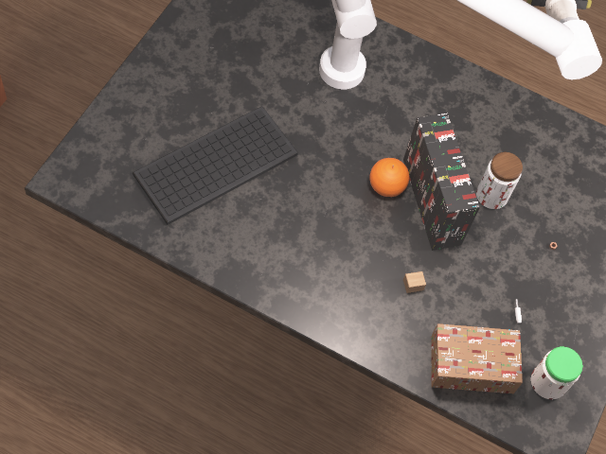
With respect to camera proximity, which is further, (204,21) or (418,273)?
(204,21)

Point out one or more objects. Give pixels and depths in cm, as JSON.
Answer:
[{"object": "keyboard", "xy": [214, 165], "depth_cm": 207.5}, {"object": "block", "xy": [414, 282], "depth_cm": 198.2}]

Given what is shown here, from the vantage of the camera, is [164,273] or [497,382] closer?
[497,382]

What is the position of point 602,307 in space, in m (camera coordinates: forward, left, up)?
(2.022, -0.571, -0.154)

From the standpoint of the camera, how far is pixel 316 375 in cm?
256.7

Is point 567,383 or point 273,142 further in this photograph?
point 273,142

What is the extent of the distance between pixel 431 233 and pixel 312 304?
26.9 cm

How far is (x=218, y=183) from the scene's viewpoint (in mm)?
2055

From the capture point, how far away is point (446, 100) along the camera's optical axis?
7.267 feet

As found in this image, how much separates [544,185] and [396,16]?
44.18 inches

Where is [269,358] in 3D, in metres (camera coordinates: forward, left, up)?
(2.576, 0.082, -0.321)

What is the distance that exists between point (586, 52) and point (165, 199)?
81.9cm

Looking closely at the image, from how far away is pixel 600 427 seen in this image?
101.14 inches

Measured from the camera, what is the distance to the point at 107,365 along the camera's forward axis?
2532mm

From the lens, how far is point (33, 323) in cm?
256.5

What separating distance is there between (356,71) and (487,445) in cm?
96.3

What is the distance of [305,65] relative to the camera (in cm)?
222.5

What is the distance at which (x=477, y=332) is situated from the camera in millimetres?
1909
